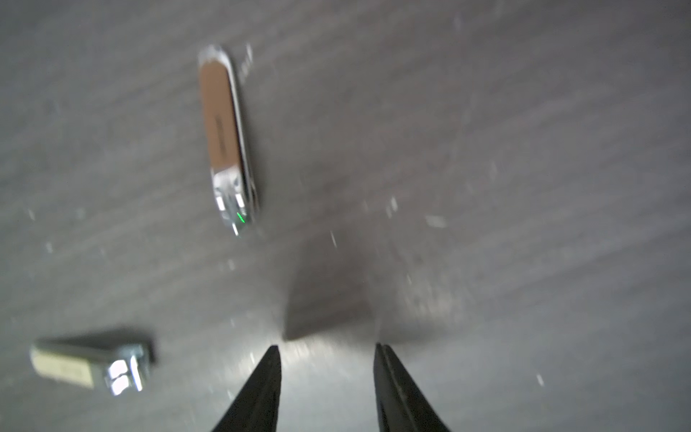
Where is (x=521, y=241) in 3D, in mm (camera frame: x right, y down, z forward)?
(72, 9, 94)

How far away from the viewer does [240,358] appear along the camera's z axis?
10.8cm

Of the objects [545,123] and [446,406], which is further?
[446,406]

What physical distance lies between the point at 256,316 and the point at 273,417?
0.046 metres

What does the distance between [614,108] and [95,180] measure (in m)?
0.197

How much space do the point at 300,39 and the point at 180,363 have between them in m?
0.136

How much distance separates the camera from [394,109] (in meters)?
0.088

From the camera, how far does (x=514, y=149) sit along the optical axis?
8.9cm

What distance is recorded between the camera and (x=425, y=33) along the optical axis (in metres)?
0.084

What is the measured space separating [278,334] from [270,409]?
0.041m

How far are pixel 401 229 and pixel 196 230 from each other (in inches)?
3.27

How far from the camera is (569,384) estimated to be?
104 millimetres

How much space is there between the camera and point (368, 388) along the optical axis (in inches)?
4.26

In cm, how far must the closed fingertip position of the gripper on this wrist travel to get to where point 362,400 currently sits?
3.2

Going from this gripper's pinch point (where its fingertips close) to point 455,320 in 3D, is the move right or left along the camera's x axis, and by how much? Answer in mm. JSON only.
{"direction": "right", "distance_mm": 49}

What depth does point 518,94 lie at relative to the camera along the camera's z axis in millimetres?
86

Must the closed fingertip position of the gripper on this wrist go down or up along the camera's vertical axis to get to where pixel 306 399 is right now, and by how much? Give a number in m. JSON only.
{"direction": "down", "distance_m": 0.027}

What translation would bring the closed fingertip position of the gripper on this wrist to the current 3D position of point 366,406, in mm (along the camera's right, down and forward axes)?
(13, 30, 15)

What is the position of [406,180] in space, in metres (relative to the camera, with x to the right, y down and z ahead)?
(0.027, -0.013, 0.092)

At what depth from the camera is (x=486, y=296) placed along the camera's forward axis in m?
0.099

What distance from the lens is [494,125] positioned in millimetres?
88

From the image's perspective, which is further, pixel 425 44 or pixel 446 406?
pixel 446 406

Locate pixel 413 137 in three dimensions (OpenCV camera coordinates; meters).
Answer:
(0.028, -0.027, 0.090)
